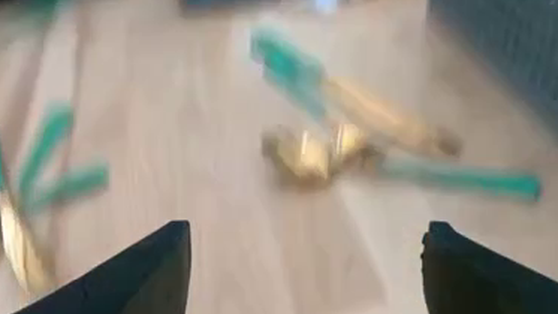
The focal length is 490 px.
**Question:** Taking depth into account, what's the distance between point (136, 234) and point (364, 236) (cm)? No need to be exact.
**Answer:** Close to 15 cm.

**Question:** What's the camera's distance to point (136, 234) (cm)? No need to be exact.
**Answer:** I'd estimate 31 cm.

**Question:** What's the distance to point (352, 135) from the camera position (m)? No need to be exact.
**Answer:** Estimated at 0.35 m.

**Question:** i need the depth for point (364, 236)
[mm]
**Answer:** 283 mm.

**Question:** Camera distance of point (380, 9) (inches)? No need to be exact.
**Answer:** About 18 in from the camera.

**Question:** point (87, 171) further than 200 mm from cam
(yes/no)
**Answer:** yes

